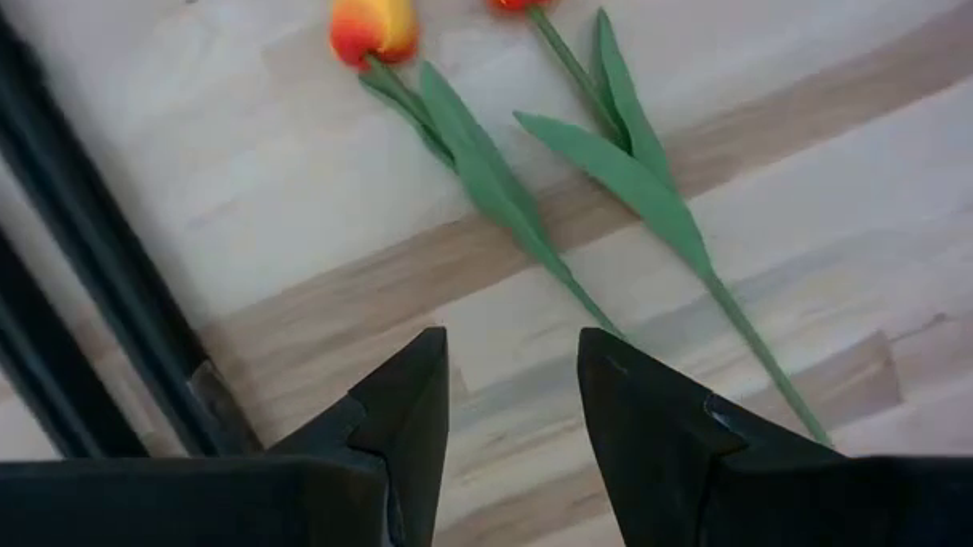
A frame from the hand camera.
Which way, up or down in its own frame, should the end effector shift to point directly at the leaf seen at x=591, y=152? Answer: Up.
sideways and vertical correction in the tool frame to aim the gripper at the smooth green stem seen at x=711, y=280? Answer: Right 9.9 centimeters, then down 3.1 centimeters.
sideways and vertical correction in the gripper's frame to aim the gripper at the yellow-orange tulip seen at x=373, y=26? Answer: Left 4.4 centimeters, then up 7.2 centimeters.
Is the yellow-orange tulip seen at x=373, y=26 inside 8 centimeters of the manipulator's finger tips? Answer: No.
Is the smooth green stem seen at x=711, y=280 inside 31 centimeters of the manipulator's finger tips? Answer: Yes.
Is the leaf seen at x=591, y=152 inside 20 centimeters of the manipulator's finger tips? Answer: Yes.
